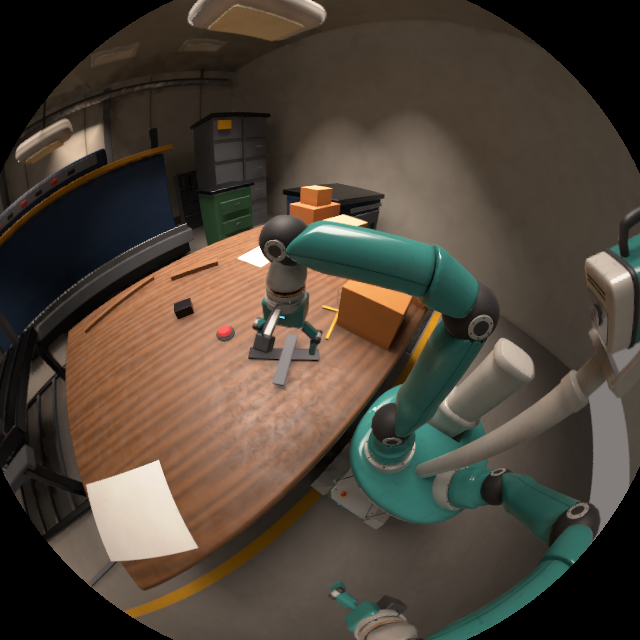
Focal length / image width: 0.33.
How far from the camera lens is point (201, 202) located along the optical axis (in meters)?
2.382

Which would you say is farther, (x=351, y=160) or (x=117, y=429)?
(x=351, y=160)

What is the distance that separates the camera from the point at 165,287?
3.362 feet

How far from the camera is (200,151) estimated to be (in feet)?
8.562

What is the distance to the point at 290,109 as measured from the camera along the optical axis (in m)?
2.661

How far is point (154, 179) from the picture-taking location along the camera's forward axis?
6.810 ft

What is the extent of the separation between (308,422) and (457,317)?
0.522 metres

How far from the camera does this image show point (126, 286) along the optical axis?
2389 mm

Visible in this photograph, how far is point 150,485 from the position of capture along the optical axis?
352 millimetres

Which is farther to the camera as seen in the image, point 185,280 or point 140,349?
point 185,280

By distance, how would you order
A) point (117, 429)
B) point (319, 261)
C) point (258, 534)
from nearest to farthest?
point (319, 261) < point (117, 429) < point (258, 534)

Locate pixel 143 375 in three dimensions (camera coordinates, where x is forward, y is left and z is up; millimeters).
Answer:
(623, 707, -222)

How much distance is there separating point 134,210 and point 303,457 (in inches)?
152.75

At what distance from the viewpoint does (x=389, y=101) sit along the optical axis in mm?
1759

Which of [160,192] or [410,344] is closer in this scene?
[410,344]

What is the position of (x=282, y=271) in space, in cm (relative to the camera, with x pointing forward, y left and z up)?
(26.9, 4.9, 6.3)

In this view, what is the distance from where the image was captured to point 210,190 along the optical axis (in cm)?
209.2

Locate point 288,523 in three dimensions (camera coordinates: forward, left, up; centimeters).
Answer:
(85.2, 19.1, -123.1)

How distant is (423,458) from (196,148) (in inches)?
200.03

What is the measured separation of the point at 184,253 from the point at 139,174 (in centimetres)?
166.6

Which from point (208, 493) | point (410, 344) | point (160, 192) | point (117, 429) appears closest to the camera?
point (208, 493)

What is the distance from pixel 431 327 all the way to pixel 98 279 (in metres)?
4.317

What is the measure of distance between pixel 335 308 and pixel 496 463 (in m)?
1.889
